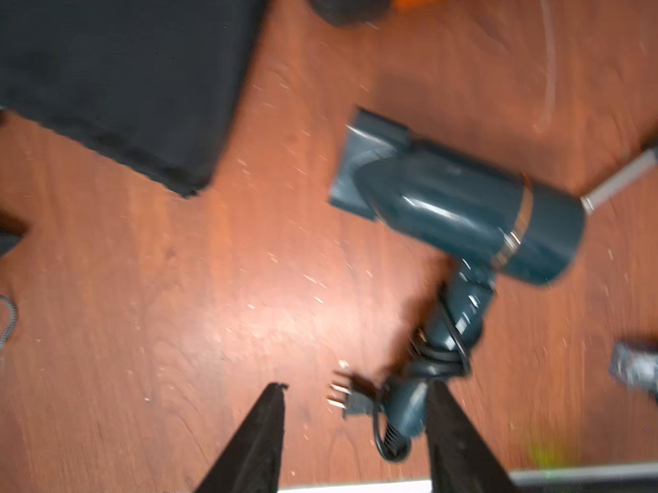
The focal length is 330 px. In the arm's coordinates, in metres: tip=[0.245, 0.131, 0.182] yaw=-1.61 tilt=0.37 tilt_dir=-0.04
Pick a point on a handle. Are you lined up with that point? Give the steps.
Handle: at (462, 318)
Where the gripper would land: (359, 260)
Gap right in the image ≈ 0.072 m
Gap up in the image ≈ -0.027 m
Image right, in the arm's axes = (cos(yaw), sin(yaw)) = (cos(-1.61), sin(-1.61)) = (-0.039, -0.999)
Image up, in the arm's axes = (-sin(yaw), cos(yaw)) = (0.999, -0.039)
Move = gap right · image right + gap up · image up = 0.072 · (-0.039, -0.999) + (-0.027) · (0.999, -0.039) = (-0.030, -0.071) m
Target = tip + move = (0.245, 0.131) + (-0.030, -0.071) = (0.215, 0.060) m
Distance to move = √((-0.030)² + (-0.071)²) = 0.077 m
Lined up (within 0.02 m)? 0.077 ≥ 0.02, so no
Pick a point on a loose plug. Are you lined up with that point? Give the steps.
Loose plug: at (361, 403)
Where the gripper would land: (359, 260)
Gap right in the image ≈ 0.003 m
Gap up in the image ≈ -0.115 m
Image right, in the arm's axes = (cos(yaw), sin(yaw)) = (cos(-1.61), sin(-1.61)) = (-0.039, -0.999)
Image up, in the arm's axes = (-sin(yaw), cos(yaw)) = (0.999, -0.039)
Move = gap right · image right + gap up · image up = 0.003 · (-0.039, -0.999) + (-0.115) · (0.999, -0.039) = (-0.115, 0.001) m
Target = tip + move = (0.245, 0.131) + (-0.115, 0.001) = (0.130, 0.132) m
Distance to move = √((-0.115)² + 0.001²) = 0.115 m
Lined up (within 0.02 m)? 0.115 ≥ 0.02, so no
